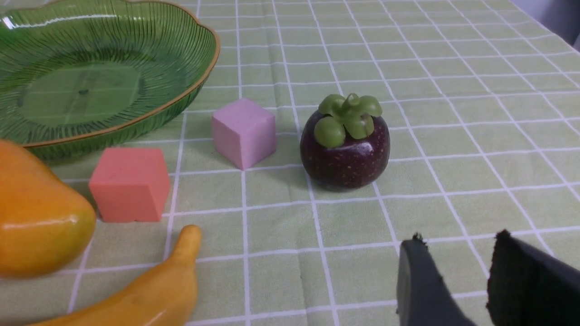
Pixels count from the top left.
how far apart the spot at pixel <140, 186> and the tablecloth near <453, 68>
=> Straight-line distance, the spot at pixel <140, 186> to the tablecloth near <453, 68>: 33.1 cm.
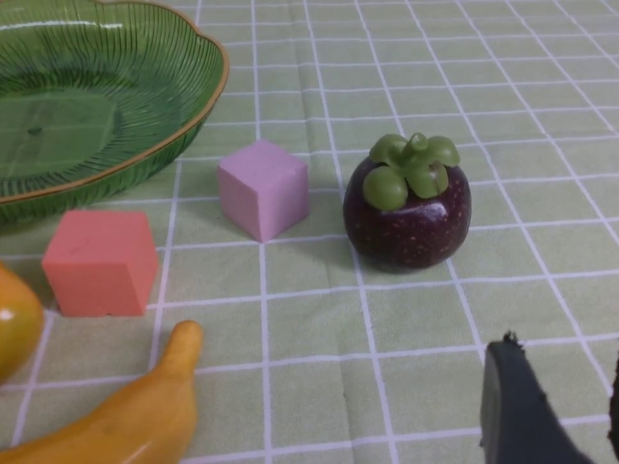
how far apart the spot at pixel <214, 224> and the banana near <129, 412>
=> Straight-line distance, the spot at pixel <214, 224> to the banana near <129, 412>: 13.8 cm.
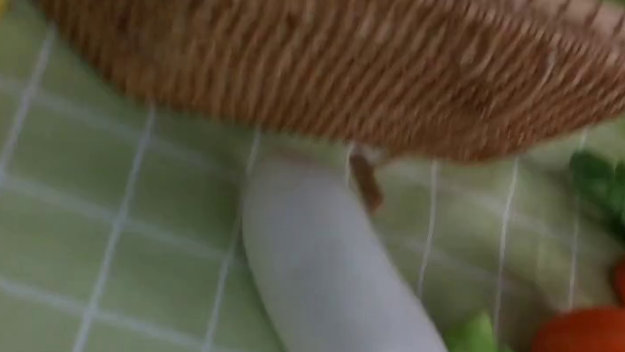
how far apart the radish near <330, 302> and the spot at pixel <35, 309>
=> Straight-line distance, the radish near <330, 302> to the spot at pixel <35, 309>: 10.6 cm.
